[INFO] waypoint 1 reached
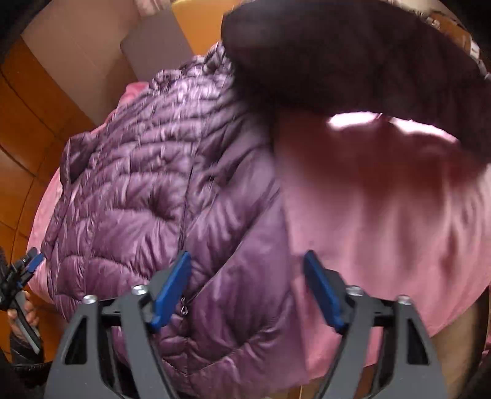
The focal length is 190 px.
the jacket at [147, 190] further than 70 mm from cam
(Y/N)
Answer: Y.
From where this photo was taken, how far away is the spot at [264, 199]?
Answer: Approx. 112 mm.
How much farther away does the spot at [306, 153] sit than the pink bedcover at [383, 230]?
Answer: Approx. 48 mm.
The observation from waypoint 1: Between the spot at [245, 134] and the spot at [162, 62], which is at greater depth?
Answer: The spot at [162, 62].
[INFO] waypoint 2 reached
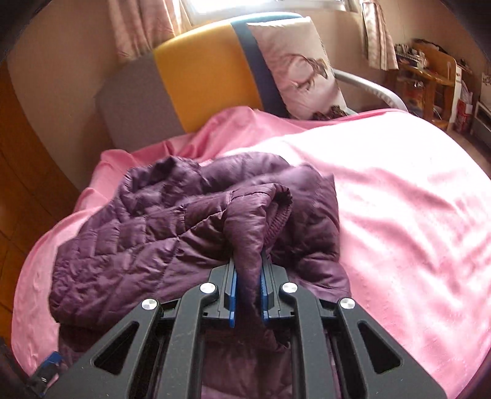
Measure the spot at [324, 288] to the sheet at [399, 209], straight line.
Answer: Approx. 156 mm.
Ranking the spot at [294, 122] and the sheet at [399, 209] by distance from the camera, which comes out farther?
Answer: The spot at [294, 122].
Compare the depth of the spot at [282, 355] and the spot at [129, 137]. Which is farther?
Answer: The spot at [129, 137].
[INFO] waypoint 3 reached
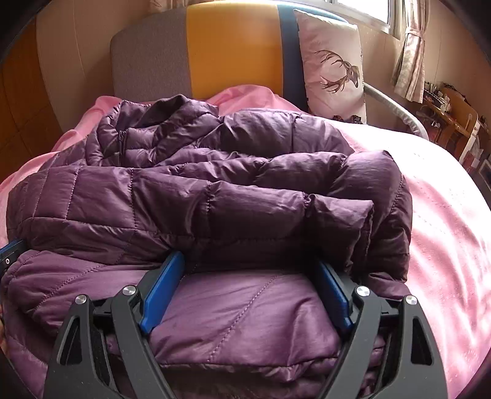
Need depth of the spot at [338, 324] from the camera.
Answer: Approx. 59 mm.
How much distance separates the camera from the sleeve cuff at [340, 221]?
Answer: Approx. 86 mm.
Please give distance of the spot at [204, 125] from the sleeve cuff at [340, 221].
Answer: Approx. 141 mm.
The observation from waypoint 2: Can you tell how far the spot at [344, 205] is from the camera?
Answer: Approx. 200 mm.
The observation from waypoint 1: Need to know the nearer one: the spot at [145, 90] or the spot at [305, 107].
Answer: The spot at [305, 107].
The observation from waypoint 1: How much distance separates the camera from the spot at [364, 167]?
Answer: Approx. 124 mm.
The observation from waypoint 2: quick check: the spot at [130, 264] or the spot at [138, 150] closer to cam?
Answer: The spot at [130, 264].
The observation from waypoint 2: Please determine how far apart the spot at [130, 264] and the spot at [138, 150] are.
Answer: Approx. 805 mm.
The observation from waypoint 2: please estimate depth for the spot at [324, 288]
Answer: Approx. 113 mm.
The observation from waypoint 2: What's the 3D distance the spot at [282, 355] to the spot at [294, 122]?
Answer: Approx. 722 mm.
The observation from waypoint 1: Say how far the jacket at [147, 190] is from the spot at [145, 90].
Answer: Approx. 375 mm.
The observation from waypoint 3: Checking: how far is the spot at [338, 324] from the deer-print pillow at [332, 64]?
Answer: Approx. 793 mm.
